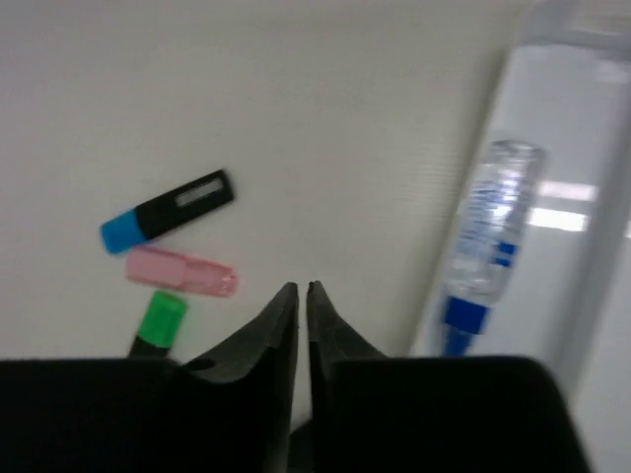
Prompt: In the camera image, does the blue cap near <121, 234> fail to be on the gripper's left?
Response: no

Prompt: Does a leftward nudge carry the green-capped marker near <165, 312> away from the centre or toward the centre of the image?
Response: away from the centre

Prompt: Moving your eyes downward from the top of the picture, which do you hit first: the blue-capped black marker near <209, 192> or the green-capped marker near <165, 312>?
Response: the blue-capped black marker

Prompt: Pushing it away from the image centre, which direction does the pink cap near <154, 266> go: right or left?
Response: left

